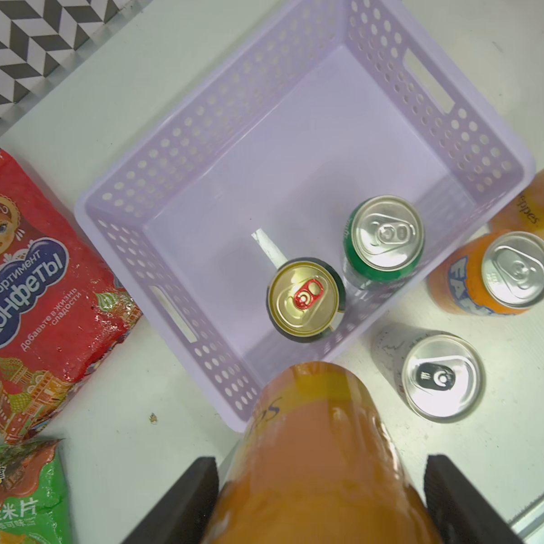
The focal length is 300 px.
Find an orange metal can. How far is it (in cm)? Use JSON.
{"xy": [497, 276], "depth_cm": 22.9}
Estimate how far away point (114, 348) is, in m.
0.360
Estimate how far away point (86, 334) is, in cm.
31.9
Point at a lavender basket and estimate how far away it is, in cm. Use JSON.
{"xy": [340, 112], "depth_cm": 35.8}
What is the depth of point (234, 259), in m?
0.356
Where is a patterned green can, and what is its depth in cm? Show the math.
Pixel: (385, 236)
Edges: (343, 242), (424, 241)
Apparent span = sqrt((424 - 343)^2 + (242 - 241)^2) = 81 px
Real span ≈ 6.1 cm
Distance = focal length * real span / apparent span = 300 * 6.1 / 81 = 22.6 cm
